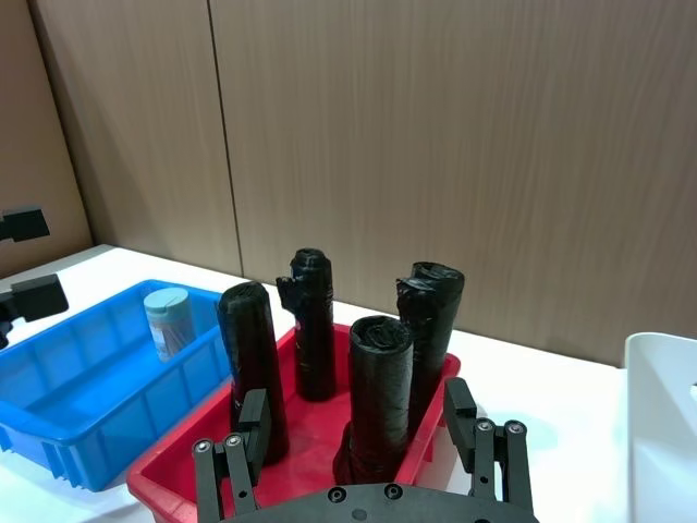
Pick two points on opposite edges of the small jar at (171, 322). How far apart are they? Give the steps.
True span ≈ 4.5 cm
Edges: (151, 328), (191, 318)
Span in pixels = √((191 − 151)² + (328 − 318)²) = 41 px
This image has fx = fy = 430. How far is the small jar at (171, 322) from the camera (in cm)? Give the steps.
Depth = focal length × true span / span in pixels = 430 × 4.5 / 41 = 47.2 cm
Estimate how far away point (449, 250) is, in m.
0.550
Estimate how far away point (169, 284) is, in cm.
56.1
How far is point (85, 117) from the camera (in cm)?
78.8
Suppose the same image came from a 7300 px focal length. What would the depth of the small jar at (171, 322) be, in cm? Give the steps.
Depth = focal length × true span / span in pixels = 7300 × 4.5 / 41 = 801.2 cm
